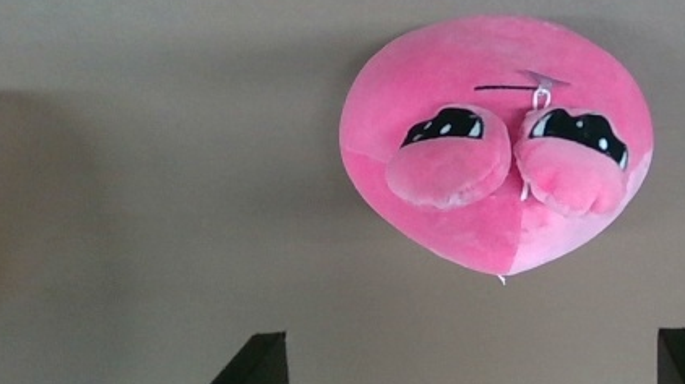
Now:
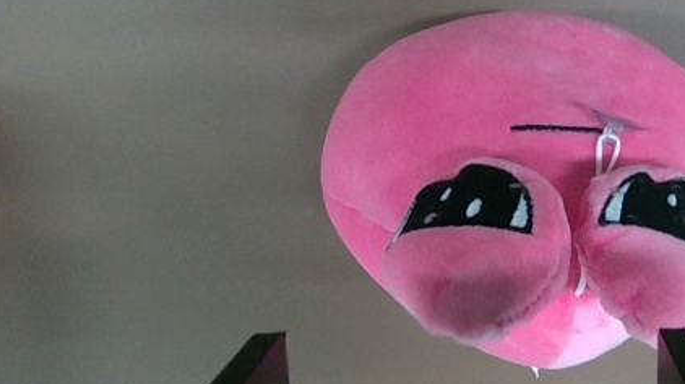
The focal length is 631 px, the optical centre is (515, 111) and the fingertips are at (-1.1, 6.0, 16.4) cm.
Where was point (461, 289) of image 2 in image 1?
[436, 173]
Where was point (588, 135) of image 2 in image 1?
[528, 91]
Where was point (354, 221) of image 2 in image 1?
[365, 164]
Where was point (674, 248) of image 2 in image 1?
[576, 149]
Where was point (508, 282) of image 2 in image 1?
[466, 166]
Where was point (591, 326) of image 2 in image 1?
[535, 225]
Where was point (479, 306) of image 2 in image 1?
[447, 182]
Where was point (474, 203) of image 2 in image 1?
[446, 126]
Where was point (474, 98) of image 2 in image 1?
[449, 69]
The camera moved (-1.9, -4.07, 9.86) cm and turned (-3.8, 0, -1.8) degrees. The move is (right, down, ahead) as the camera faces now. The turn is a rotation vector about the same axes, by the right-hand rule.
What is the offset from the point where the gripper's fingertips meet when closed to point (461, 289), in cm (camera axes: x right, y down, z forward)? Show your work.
In image 1: (436, 173)
Lens distortion: small
Corrected for the turn = (436, 173) rotated by (3.8, 0, 1.8) degrees = (435, 128)
Disparity in y = 128 - 289 = -161 px
Pixels from centre = 128 - 111 = 17 px
Depth = (focal length * move down - pixels from centre * move ahead) / disparity = (631 * (-4.07) - 17 * 9.86) / (-161) = (-2568.17 - 167.62) / (-161) = -2735.79 / (-161) = 17.0 cm
Right of the camera = (x - centre x) * depth / focal length = (461 - 515) * 17.0 / 631 = -1.5 cm
Down from the camera = (y - centre y) * depth / focal length = (289 - 111) * 17.0 / 631 = 4.8 cm
From the fingertips = (right, down, depth) - fingertips = (-1.5, 4.8, 17.0) - (-1.1, 6.0, 16.4) = (-0.4, -1.2, 0.6) cm
Between the fingers? maybe
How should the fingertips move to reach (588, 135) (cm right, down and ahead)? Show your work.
In image 1: (528, 91)
Lens distortion: small
Corrected for the turn = (528, 91) rotated by (3.8, 0, 1.8) degrees = (529, 49)
Disparity in y = 49 - 135 = -86 px
Pixels from centre = 49 - 111 = -62 px
Depth = (focal length * move down - pixels from centre * move ahead) / disparity = (631 * (-4.07) - (-62) * 9.86) / (-86) = (-2568.17 - (-611.32)) / (-86) = -1956.85 / (-86) = 22.8 cm
Right of the camera = (x - centre x) * depth / focal length = (588 - 515) * 22.8 / 631 = 2.6 cm
Down from the camera = (y - centre y) * depth / focal length = (135 - 111) * 22.8 / 631 = 0.9 cm
From the fingertips = (right, down, depth) - fingertips = (2.6, 0.9, 22.8) - (-1.1, 6.0, 16.4) = (3.7, -5.1, 6.4) cm
Between the fingers? no
